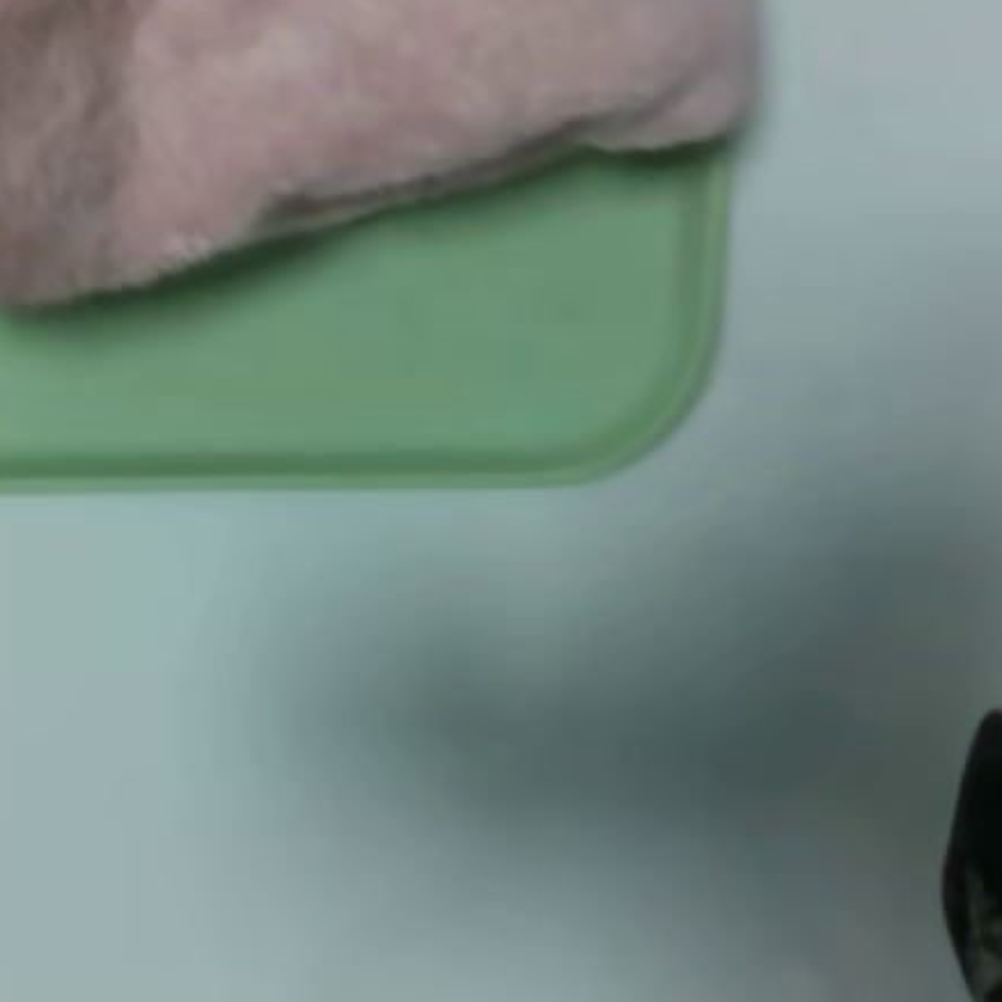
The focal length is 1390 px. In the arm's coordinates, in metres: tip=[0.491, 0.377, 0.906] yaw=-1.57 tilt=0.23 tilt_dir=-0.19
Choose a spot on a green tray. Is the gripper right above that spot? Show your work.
Green tray: at (517, 333)
Spot straight below the gripper: (295, 504)
Gap right in the picture ≈ 0.043 m
Gap up in the picture ≈ 0.034 m
Picture right, in the arm's axes = (cos(yaw), sin(yaw)) = (cos(-1.57), sin(-1.57)) = (0.001, -1.000)
Picture up, in the arm's axes = (-sin(yaw), cos(yaw)) = (1.000, 0.001)
Move = gap right × picture right + gap up × picture up = 0.043 × (0.001, -1.000) + 0.034 × (1.000, 0.001) = (0.034, -0.043) m
Goal = tip + move = (0.491, 0.377) + (0.034, -0.043) = (0.525, 0.334) m
Length of the move = √(0.034² + (-0.043)²) = 0.055 m
Lined up (within 0.02 m)? 0.055 ≥ 0.02, so no
